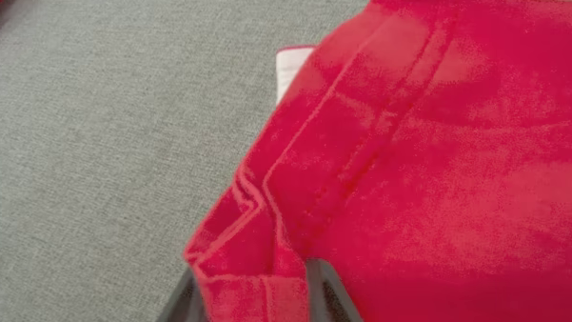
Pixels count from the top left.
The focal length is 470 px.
[request] distance from point [83, 153] to point [49, 0] (cm)? Just the number.
[reply] 17.8
[request] What's the distance to point [83, 153] from the camera position (cm)? Just the number.
[reply] 22.6
[request] point [198, 10] further from lens than point [208, 183]
[reply] Yep
[request] Which has the larger depth value, point [49, 0] or point [189, 70]?
[reply] point [49, 0]
